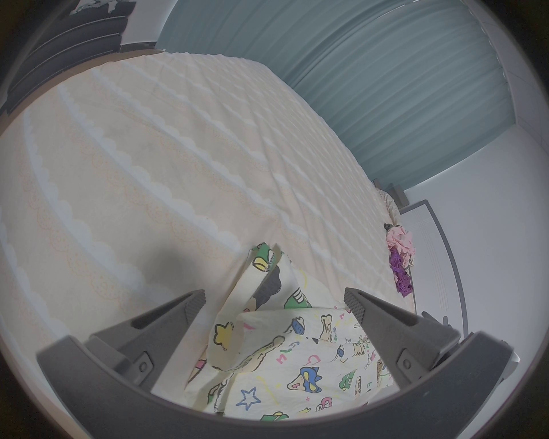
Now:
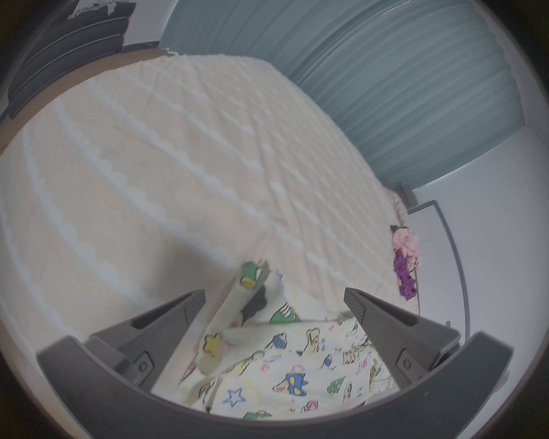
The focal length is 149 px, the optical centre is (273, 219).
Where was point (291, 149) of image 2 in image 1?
[291, 144]
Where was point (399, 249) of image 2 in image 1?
[393, 247]
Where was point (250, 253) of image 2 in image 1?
[259, 238]
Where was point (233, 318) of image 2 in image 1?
[245, 305]
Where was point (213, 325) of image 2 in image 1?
[224, 313]
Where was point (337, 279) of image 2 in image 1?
[340, 271]
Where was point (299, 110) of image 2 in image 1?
[295, 110]
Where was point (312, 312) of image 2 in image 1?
[322, 299]
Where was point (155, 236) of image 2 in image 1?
[160, 217]
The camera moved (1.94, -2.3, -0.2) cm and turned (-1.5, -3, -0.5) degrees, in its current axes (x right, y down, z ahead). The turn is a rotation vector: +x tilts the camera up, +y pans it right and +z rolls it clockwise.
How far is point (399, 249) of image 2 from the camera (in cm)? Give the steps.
In image 1: (393, 247)
Lens distortion: too large to triangulate
Depth by eye ~ 64.3 cm
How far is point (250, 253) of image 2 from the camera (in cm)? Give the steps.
In image 1: (259, 238)
Lens distortion: small
With the camera's turn undone = (259, 238) rotated by (1.5, 3, 0.5) degrees = (267, 234)
Parallax in y = 234 - 253 = -19 px
Pixels from centre = 234 - 219 = 15 px
Depth = (focal length * move down - pixels from centre * move ahead) / parallax = (149 * (-2.3) - 15 * (-0.2)) / (-19) = (-342.7 - (-3)) / (-19) = -339.7 / (-19) = 17.9 cm
